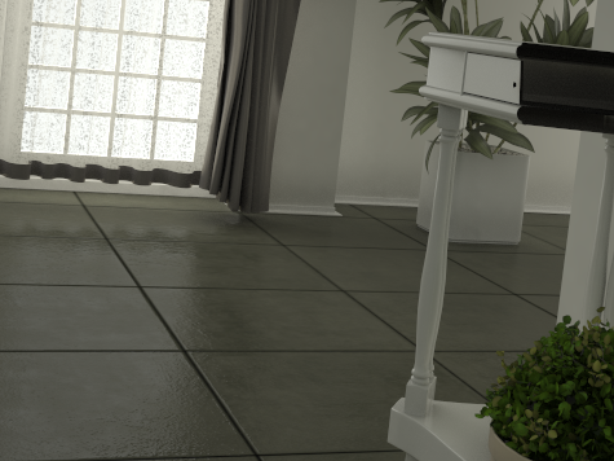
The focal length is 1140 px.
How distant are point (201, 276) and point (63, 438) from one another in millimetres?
1347

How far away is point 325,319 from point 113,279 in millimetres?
641

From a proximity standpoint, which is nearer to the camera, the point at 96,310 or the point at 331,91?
the point at 96,310

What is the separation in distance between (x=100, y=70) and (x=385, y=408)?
7.52 feet

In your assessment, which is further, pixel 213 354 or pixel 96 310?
pixel 96 310

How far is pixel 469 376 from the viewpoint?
2757 millimetres

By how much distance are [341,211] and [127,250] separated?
4.48 ft

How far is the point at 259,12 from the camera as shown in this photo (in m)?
4.20

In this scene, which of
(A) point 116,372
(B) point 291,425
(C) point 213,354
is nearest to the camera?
(B) point 291,425

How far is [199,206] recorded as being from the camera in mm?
4612

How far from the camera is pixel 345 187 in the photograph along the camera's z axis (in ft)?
16.7

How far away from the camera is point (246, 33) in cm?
414

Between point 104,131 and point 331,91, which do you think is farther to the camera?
point 331,91

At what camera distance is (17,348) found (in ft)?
8.56

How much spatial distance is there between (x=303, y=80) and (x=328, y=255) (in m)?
0.95

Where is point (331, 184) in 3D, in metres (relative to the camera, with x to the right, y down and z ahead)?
(0.10, -0.19, 4.73)

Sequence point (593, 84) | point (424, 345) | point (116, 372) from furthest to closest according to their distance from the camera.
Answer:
point (116, 372), point (424, 345), point (593, 84)

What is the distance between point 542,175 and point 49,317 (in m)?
3.09

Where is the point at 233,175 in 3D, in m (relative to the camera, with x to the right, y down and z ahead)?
(-0.27, -0.20, 4.22)

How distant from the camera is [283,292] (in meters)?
3.37

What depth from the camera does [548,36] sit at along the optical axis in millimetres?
4463

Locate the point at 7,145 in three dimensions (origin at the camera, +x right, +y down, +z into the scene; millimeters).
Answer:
(-1105, -314, 4230)

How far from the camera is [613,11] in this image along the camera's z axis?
85.9 inches
